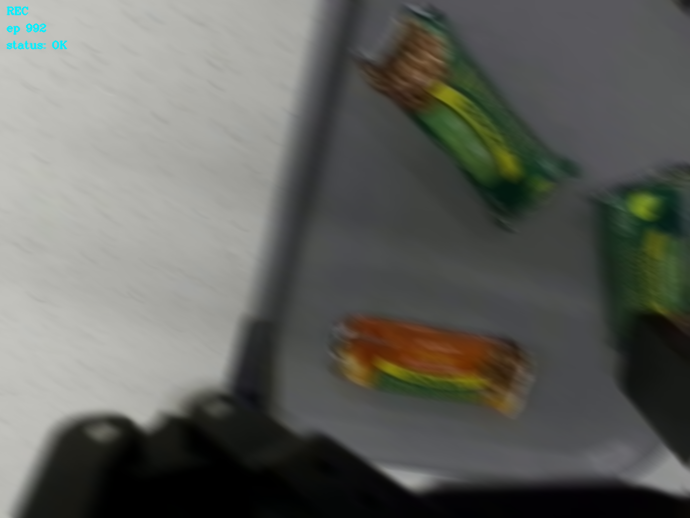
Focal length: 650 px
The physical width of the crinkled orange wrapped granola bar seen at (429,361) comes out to 0.04 metres.
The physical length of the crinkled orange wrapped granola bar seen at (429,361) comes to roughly 0.12 metres.
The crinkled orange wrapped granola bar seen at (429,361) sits 0.39 metres from the camera.
